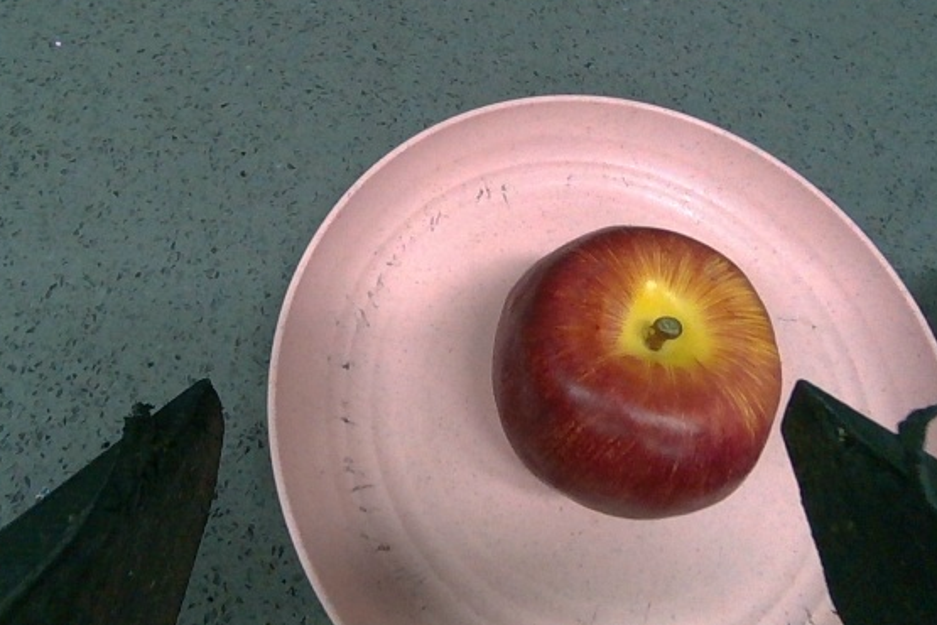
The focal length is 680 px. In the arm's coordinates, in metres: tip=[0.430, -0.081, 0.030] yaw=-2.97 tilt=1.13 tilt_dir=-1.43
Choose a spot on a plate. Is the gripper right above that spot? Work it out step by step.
Plate: at (446, 563)
Spot straight below the gripper: (427, 571)
Error right in the picture: about 0.006 m
Error up in the picture: about 0.003 m
Picture right, in the arm's axes = (cos(yaw), sin(yaw)) = (cos(-2.97), sin(-2.97)) = (-0.985, -0.171)
Picture up, in the arm's axes = (-sin(yaw), cos(yaw)) = (0.171, -0.985)
Move = error right * picture right + error up * picture up = 0.006 * (-0.985, -0.171) + 0.003 * (0.171, -0.985) = (-0.005, -0.004) m
Goal = tip + move = (0.430, -0.081) + (-0.005, -0.004) = (0.425, -0.085) m
Distance to move = sqrt((-0.005)^2 + (-0.004)^2) = 0.006 m
Lined up (within 0.02 m)? 0.006 < 0.02, so yes
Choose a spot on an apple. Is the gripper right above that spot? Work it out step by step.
Apple: at (639, 377)
Spot straight below the gripper: (427, 571)
Error right in the picture: about 0.044 m
Error up in the picture: about 0.031 m
Picture right, in the arm's axes = (cos(yaw), sin(yaw)) = (cos(-2.97), sin(-2.97)) = (-0.985, -0.171)
Picture up, in the arm's axes = (-sin(yaw), cos(yaw)) = (0.171, -0.985)
Move = error right * picture right + error up * picture up = 0.044 * (-0.985, -0.171) + 0.031 * (0.171, -0.985) = (-0.038, -0.038) m
Goal = tip + move = (0.430, -0.081) + (-0.038, -0.038) = (0.392, -0.119) m
Distance to move = sqrt((-0.038)^2 + (-0.038)^2) = 0.054 m
Lined up (within 0.02 m)? 0.054 >= 0.02, so no
